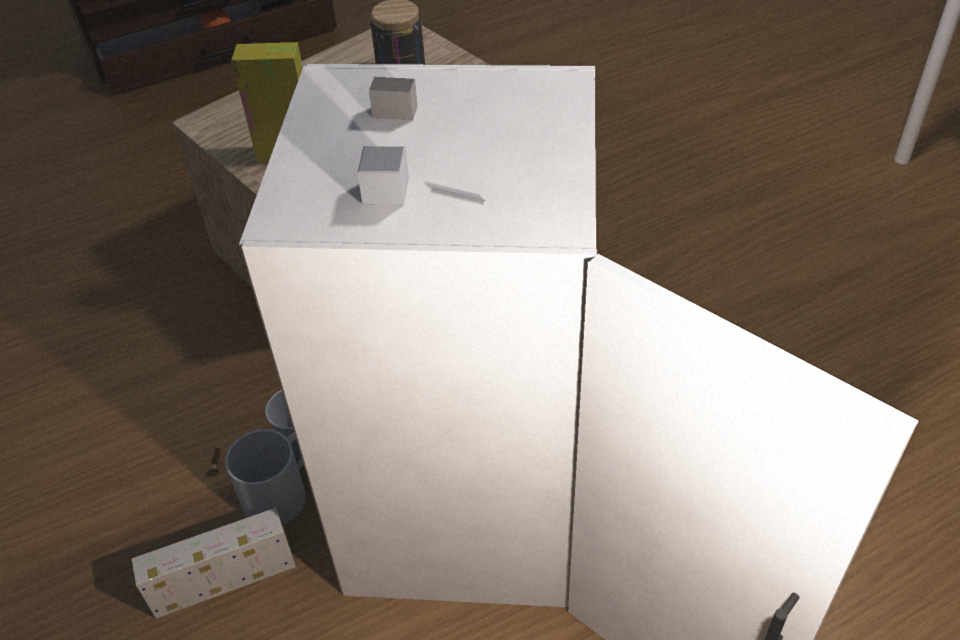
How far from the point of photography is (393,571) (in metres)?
1.24

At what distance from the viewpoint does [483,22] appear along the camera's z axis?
2.30 metres

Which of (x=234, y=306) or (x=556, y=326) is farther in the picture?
(x=234, y=306)

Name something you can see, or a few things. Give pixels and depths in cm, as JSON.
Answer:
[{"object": "box", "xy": [213, 563], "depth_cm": 125.4}]

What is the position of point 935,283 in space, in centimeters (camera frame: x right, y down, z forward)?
(77.2, -6.2, 165.5)

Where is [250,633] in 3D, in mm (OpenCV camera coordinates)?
(-298, 407, 1269)

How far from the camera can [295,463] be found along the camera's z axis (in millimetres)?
1349

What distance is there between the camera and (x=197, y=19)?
7.582ft

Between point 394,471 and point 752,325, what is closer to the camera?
point 394,471

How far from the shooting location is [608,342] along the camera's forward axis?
0.86m

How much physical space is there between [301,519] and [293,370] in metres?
0.49

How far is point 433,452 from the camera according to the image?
1.05 m

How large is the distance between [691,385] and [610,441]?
16.0cm

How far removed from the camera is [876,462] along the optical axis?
28.49 inches

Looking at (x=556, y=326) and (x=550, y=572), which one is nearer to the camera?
(x=556, y=326)

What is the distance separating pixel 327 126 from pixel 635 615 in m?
0.66

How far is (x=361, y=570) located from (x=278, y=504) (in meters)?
0.17

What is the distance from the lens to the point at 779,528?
2.798ft
